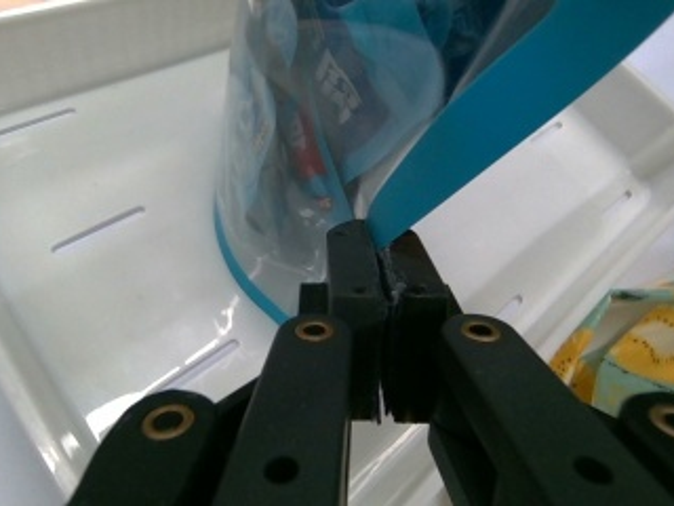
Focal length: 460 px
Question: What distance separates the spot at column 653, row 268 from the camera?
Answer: It's 9.8 inches away.

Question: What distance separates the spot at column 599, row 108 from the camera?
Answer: It's 10.8 inches away.

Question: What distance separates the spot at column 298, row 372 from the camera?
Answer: It's 2.5 inches away.

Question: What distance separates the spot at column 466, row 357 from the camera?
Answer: It's 2.7 inches away.

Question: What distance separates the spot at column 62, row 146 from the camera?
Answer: It's 6.9 inches away.

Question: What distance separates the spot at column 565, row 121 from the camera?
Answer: It's 11.0 inches away.

